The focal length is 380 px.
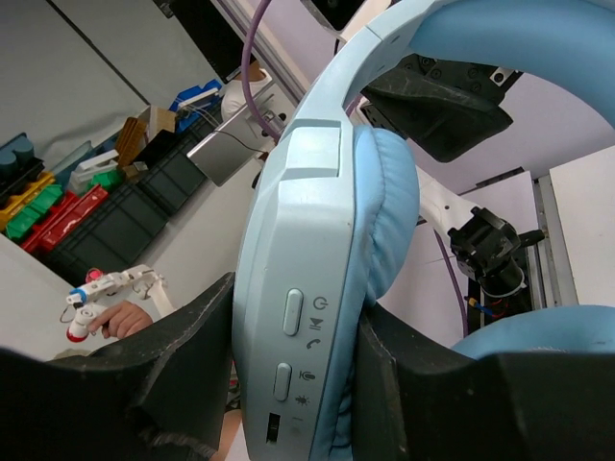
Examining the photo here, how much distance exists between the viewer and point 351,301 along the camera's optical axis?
9.5cm

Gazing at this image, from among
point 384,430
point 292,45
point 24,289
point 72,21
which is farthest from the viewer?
point 72,21

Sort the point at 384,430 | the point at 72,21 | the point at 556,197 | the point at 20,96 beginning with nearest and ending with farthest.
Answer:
the point at 384,430, the point at 556,197, the point at 20,96, the point at 72,21

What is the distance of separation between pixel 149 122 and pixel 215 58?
174.7 cm

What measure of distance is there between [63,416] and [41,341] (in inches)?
80.00

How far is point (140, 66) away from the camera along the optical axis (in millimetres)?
2654

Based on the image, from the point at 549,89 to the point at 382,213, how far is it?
0.74m

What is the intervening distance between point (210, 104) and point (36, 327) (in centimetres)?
183.5

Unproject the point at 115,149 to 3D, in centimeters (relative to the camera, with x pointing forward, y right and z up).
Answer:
(228.3, -117.4, 53.1)

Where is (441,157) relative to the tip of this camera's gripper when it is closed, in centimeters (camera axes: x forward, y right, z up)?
(10.5, 9.7, 7.0)

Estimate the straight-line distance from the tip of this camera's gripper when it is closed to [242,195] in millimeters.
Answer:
2619

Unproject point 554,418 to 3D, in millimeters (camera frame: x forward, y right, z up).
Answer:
(30, 20, -15)

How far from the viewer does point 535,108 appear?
692 millimetres

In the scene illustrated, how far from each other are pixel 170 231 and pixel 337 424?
2.34 meters

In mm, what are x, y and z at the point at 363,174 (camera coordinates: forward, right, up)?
(103, 15, 17)

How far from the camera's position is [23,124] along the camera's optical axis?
205.6 cm

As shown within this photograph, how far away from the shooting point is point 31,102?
2.12 meters

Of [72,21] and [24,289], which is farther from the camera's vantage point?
[72,21]

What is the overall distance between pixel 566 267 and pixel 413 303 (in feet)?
0.84

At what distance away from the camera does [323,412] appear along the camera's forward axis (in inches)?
4.04

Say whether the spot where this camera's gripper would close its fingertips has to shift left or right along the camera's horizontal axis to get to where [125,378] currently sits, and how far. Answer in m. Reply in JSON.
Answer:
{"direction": "left", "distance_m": 0.019}

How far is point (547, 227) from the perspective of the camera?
650 mm

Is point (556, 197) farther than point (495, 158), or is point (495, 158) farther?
point (495, 158)

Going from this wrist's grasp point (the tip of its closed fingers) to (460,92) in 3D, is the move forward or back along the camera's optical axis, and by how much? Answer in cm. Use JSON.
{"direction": "forward", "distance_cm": 5.0}

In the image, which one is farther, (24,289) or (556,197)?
(24,289)

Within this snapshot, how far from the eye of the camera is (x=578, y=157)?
2.380ft

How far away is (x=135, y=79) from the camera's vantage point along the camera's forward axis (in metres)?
2.59
